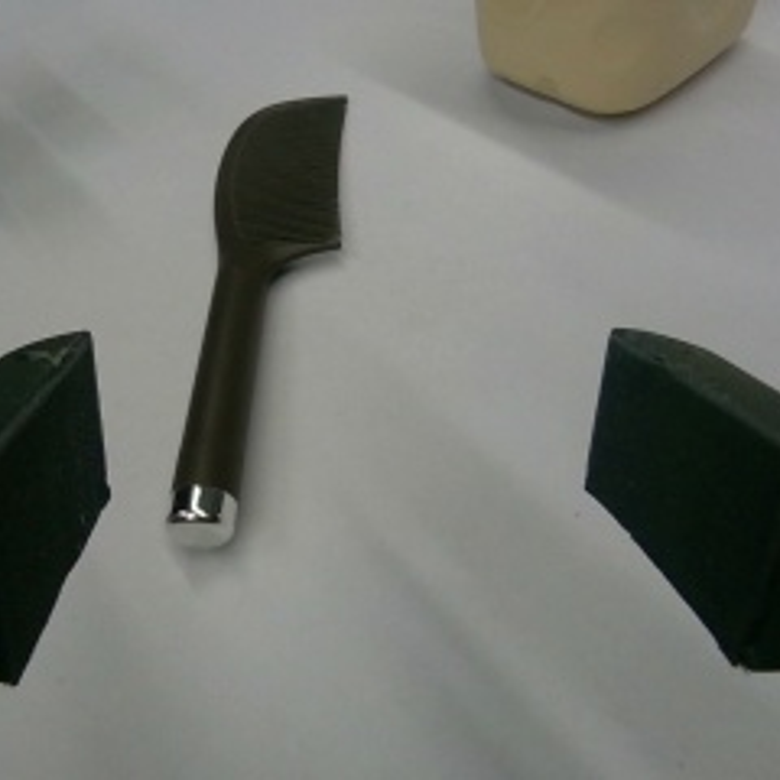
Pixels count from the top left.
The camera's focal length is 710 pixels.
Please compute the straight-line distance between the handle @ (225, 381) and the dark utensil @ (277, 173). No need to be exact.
Around 12 cm.
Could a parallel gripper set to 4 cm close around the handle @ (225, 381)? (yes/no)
Yes.
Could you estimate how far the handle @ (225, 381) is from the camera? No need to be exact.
Around 21 cm.
